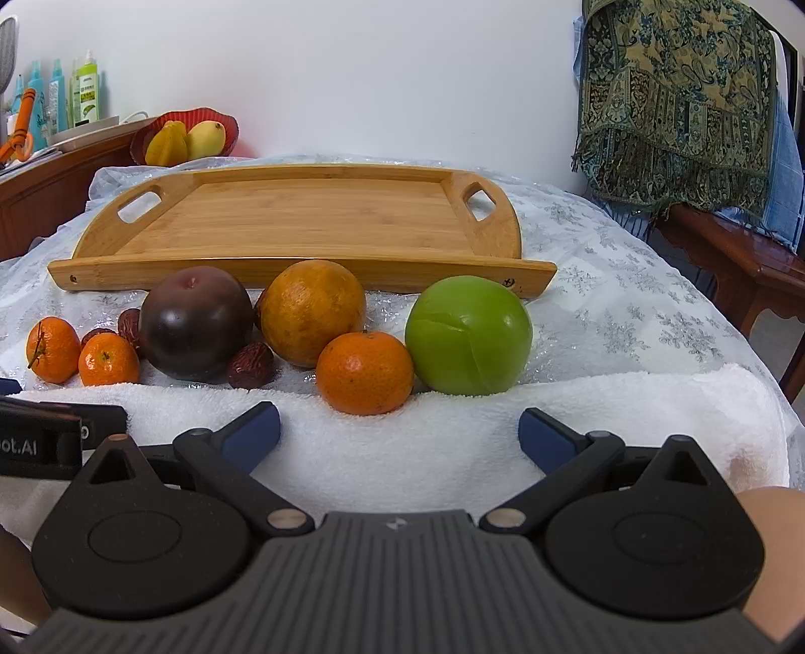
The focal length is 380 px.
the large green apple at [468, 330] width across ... 0.06 m
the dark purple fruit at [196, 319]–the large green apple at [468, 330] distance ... 0.12 m
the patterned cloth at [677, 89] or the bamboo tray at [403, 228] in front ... the bamboo tray
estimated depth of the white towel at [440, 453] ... 0.14 m
